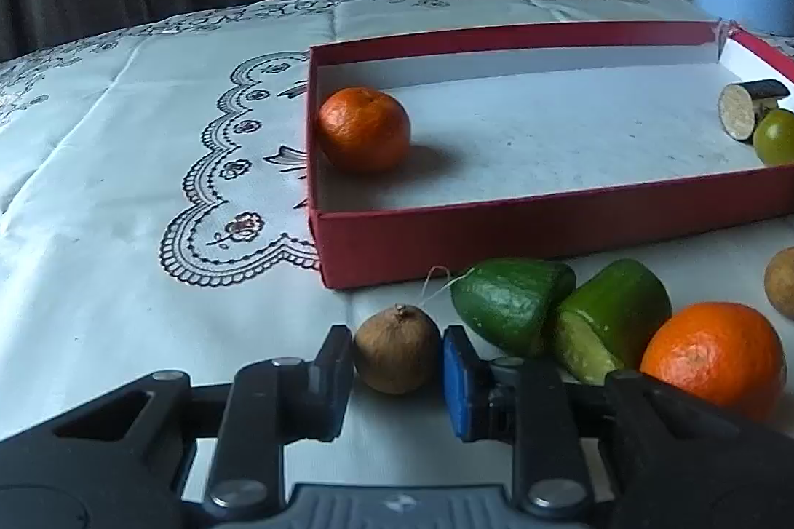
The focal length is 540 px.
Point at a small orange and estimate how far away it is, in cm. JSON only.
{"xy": [362, 128], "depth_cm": 24.0}
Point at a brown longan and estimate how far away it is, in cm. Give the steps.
Pixel: (397, 349)
Edges: (397, 304), (397, 396)
Size in the image = 396 − 304 = 92 px
Physical size ≈ 2.6 cm
Depth = focal length × physical size / size in the image = 540 × 2.6 / 92 = 15.3 cm
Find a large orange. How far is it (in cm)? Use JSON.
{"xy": [712, 359], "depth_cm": 11.5}
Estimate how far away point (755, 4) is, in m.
0.467
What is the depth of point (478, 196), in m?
0.240
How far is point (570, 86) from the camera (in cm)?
33.2
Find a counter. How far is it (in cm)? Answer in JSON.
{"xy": [50, 195], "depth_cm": 27.1}
